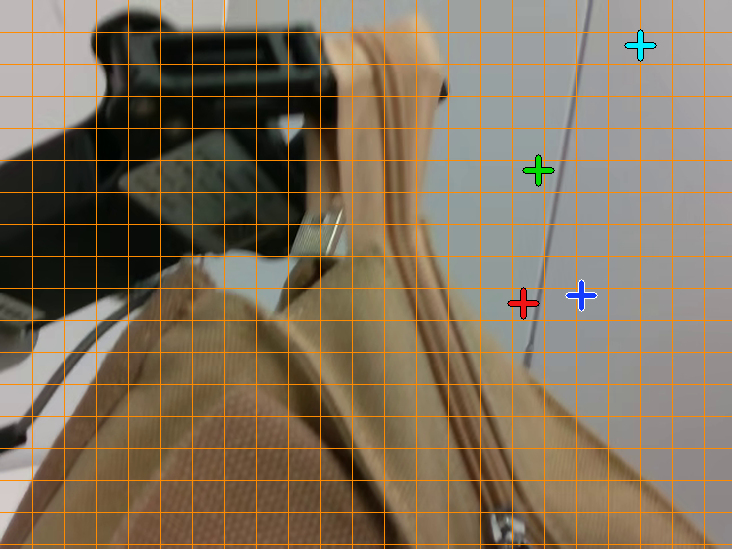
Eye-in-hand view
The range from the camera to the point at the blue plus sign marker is 49cm.
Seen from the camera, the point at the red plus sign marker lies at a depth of 52cm.
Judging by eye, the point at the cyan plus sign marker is 47cm from the camera.
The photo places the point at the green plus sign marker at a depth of 51cm.
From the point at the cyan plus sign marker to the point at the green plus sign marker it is 11cm.
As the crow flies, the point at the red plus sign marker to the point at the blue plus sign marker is 5cm.
